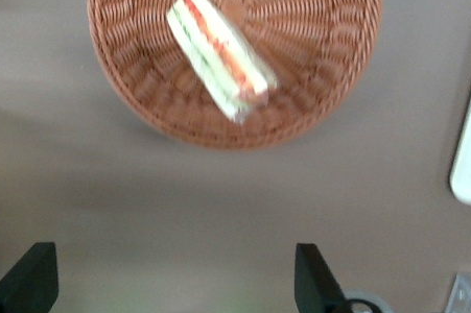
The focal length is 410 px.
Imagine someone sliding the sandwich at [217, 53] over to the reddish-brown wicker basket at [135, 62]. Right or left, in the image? left
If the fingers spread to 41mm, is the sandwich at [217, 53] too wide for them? yes
